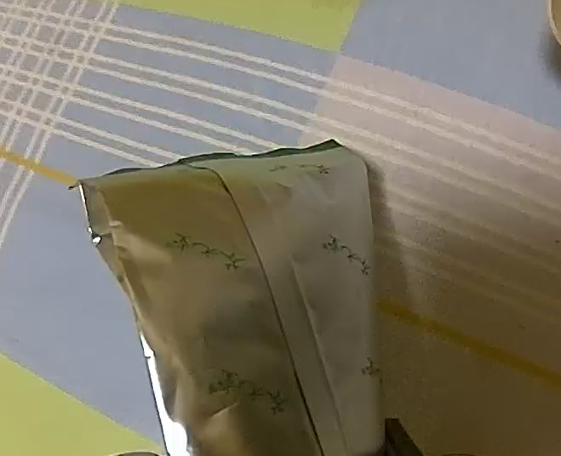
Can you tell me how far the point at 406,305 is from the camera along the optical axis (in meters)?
0.19

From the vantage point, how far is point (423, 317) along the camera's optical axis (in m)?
0.19

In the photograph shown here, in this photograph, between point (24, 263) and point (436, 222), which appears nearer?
point (436, 222)

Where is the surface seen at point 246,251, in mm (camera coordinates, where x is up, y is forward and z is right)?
(-5, 129, -7)

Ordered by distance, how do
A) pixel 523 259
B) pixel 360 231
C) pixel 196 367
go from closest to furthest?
pixel 196 367, pixel 360 231, pixel 523 259

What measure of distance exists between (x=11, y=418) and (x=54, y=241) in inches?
2.65

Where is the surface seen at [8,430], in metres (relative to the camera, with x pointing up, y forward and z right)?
(-0.072, 0.211, -0.101)

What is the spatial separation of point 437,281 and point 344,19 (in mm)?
99

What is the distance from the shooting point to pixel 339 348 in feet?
0.42

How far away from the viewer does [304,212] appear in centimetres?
14.2

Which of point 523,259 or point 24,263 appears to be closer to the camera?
point 523,259

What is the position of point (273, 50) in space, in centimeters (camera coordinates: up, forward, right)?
(6.4, 22.2, -0.3)

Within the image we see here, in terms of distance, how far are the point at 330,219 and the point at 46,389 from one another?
12.9cm

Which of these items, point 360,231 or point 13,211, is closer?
point 360,231

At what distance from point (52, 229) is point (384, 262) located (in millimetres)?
121

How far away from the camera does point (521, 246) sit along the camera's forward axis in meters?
0.19

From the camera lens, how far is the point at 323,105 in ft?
0.70

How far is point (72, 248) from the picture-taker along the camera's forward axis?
221 mm

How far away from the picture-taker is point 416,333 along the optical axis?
0.618ft

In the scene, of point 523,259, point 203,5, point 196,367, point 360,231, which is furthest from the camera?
point 203,5

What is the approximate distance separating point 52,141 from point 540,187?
0.582 feet

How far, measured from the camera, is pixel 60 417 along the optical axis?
0.21 m
